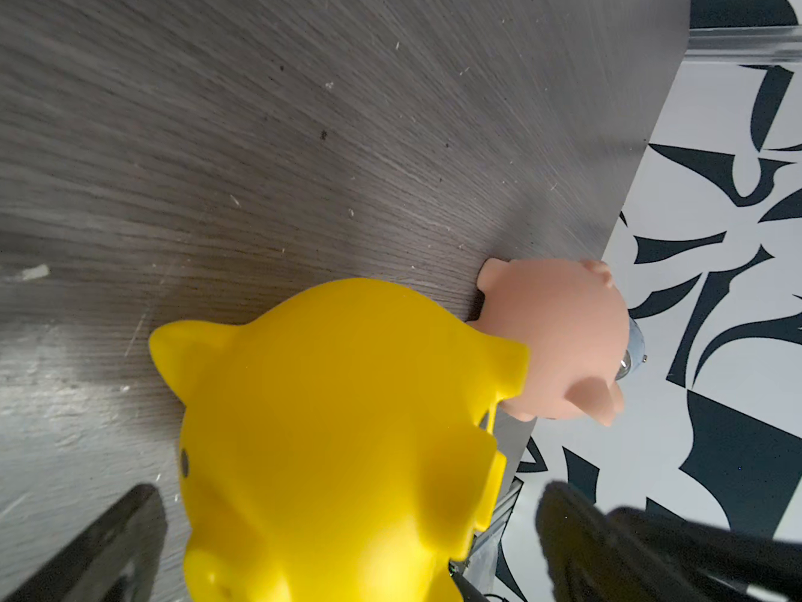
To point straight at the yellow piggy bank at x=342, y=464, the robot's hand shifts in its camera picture up.
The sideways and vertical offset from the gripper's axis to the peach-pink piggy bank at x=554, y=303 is 14 cm right and 5 cm down.
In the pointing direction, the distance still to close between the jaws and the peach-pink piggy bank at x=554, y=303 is 17 cm.
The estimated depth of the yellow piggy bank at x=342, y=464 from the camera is 9 cm.
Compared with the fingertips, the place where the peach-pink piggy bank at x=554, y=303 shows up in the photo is higher.
